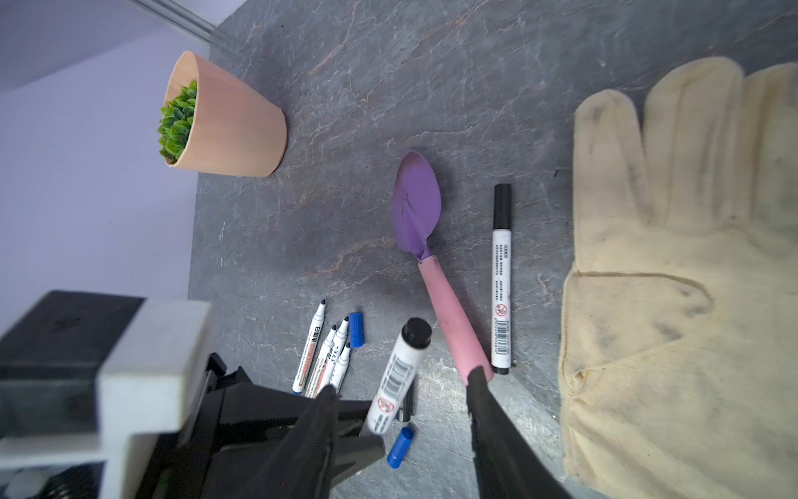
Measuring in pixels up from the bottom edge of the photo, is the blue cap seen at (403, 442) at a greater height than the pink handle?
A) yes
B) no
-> B)
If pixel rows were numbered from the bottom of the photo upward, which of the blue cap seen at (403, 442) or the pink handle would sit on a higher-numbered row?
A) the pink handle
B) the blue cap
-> A)
